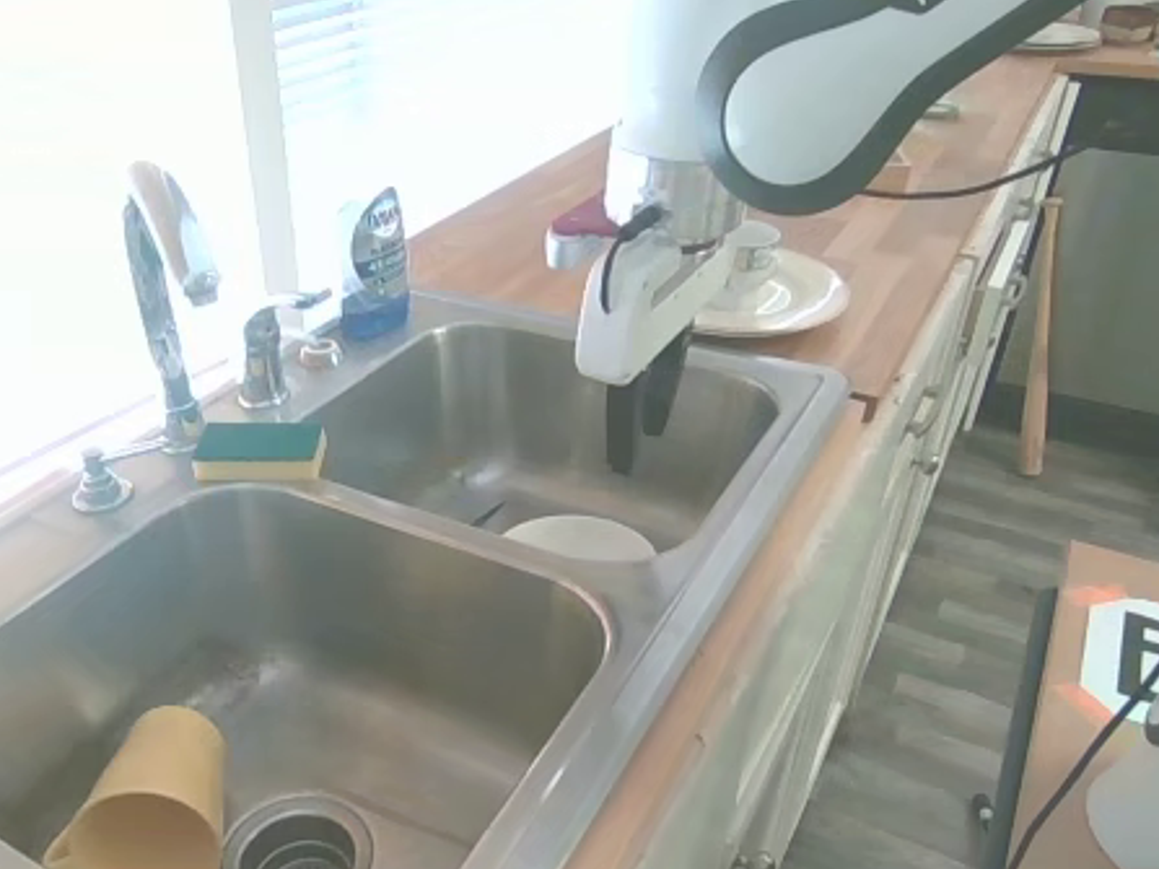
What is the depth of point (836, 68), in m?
0.463
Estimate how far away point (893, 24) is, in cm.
45.2
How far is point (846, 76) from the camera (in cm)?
46.3
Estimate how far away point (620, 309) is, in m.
0.604
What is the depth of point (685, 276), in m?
0.673
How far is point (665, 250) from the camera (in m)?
0.621
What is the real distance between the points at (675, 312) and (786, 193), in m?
0.174
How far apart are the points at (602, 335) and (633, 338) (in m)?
0.019
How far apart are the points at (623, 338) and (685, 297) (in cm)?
9.9
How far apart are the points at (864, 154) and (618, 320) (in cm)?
16.8
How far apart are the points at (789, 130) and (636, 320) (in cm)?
15.3
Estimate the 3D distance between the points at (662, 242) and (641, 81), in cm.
9.4
